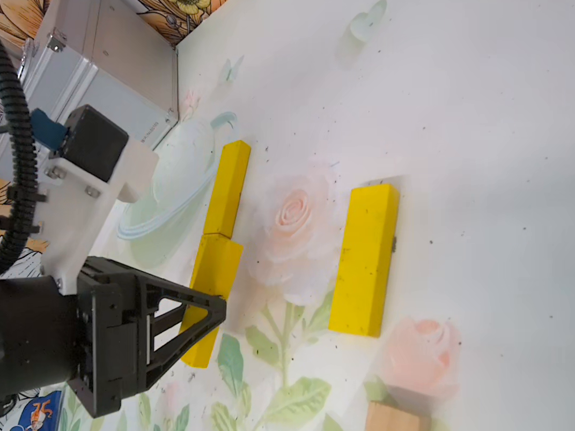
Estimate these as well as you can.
**What's the straight distance from the point at (558,303) over to the point at (532,373) (mm)? Just the number.**
32

**How far apart are the point at (426,338) and the point at (185,425) in real space, point to point (mm)? Just the number.**
230

**Tell me if the point at (380,302) is beyond 320 millimetres from the camera. True or false?**
false

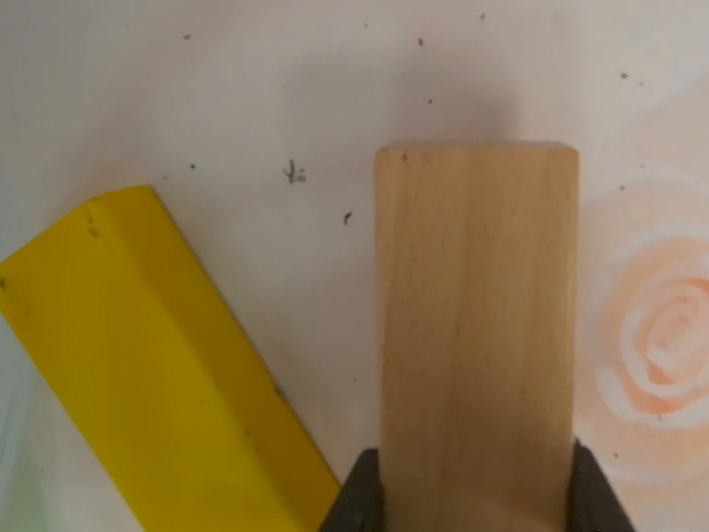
**What's the straight distance from the point at (336,23) over to the point at (378,109) (mm)? Just the number.**
17

**How far apart are the point at (574,529) and the point at (543,525) in real space, point to point (mm)? Just the number.**
5

**Tell me if the point at (267,195) is beyond 300 millimetres from the camera. True or false?**
false

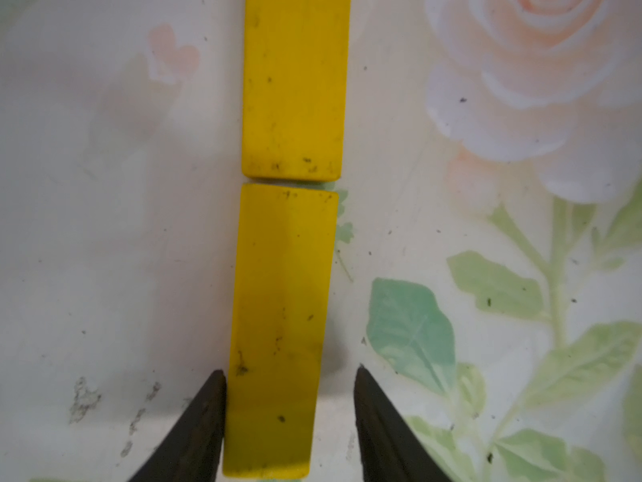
**What's the straight distance from the point at (498,430) over to the point at (189,296) (mm)? Just the number.**
133

**How far apart are the point at (541,75) and the point at (487,386) in real space, point to point (mm)? Just the number.**
110

**Tell me if the point at (487,386) is beyond 200 millimetres from the camera. True or false?**
false

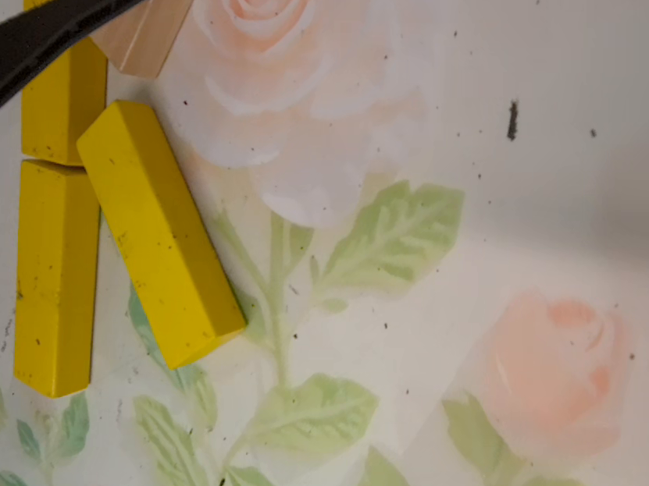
**What's the straight distance from the point at (16,393) over to the point at (502,58) (mm)? Just the number.**
290

**How far apart are the point at (249,111) and the point at (512,250) in real space, point to point (mm)? Just the number.**
110

**Tell me if the point at (502,58) is beyond 70 millimetres from the camera. True or false?**
true

